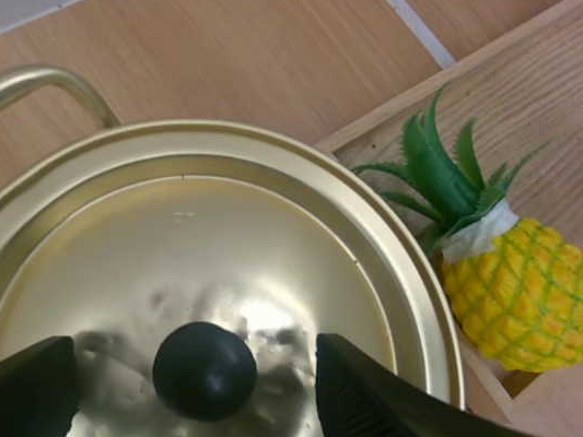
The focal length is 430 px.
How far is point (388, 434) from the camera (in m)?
0.070
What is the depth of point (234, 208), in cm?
15.0
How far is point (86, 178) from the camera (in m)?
0.141
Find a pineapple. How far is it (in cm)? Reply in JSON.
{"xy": [511, 271], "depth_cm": 16.9}
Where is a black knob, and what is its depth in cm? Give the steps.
Position in the image: (205, 369)
Edge pixels: (157, 351), (251, 394)
Span in pixels = sqrt((251 - 157)^2 + (394 - 351)^2) = 103 px
Physical span: about 2.6 cm
Distance from the camera = focal length * physical span / span in pixels = 430 * 2.6 / 103 = 10.9 cm
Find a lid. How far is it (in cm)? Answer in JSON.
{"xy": [149, 229], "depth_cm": 14.4}
